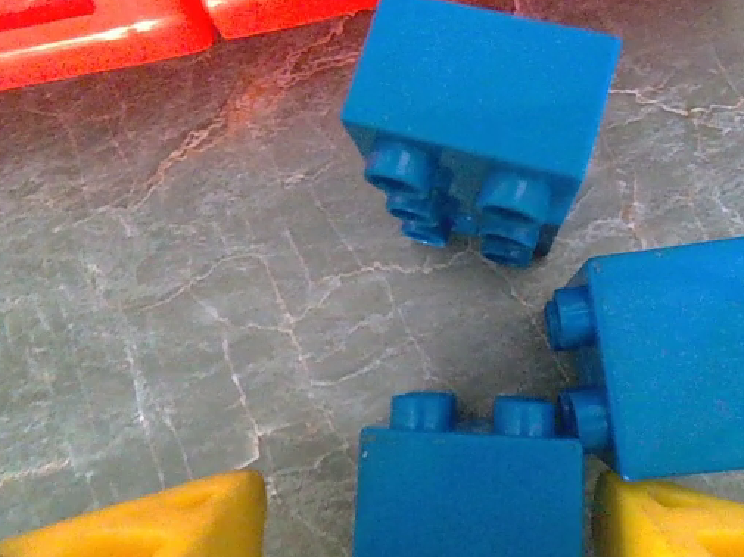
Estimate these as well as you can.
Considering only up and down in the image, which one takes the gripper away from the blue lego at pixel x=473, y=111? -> down
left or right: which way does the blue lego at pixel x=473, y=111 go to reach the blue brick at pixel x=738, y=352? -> right
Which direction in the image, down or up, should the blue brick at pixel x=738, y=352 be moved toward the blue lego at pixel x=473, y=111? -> up
